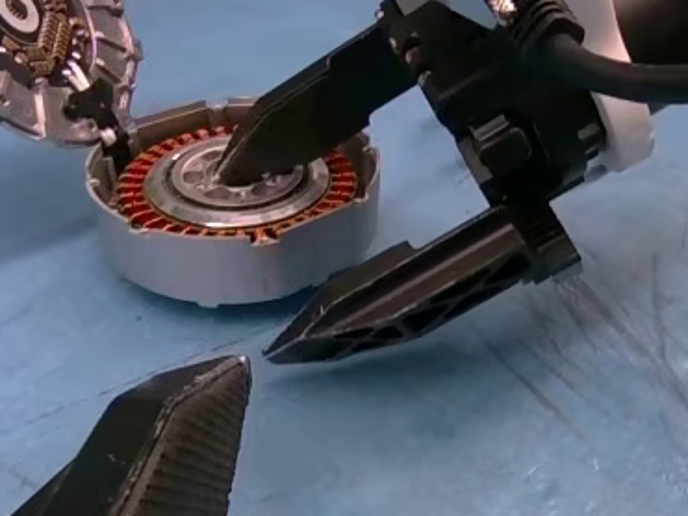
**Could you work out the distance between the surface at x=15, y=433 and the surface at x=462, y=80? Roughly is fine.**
14 centimetres

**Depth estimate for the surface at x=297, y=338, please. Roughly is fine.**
20 centimetres

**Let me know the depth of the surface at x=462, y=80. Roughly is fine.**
19 centimetres

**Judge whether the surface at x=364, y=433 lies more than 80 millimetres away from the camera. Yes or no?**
Yes

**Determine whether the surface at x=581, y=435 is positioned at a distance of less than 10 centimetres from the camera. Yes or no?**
No

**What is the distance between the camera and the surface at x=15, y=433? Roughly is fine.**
19 centimetres

